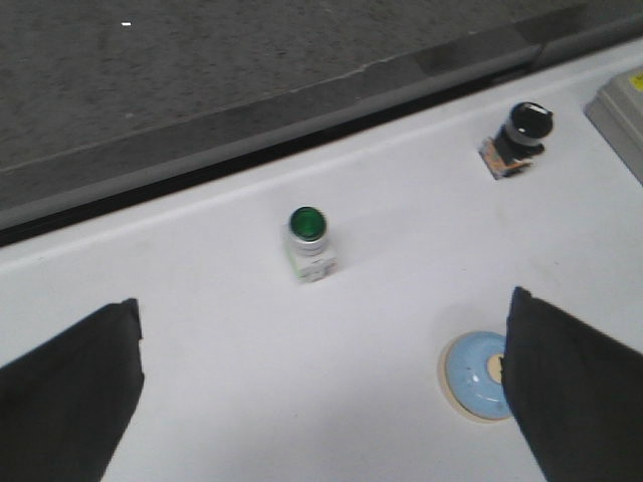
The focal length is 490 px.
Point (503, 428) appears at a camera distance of thirty-five centimetres.
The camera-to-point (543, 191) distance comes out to forty-four centimetres.
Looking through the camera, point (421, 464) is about thirty-three centimetres away.
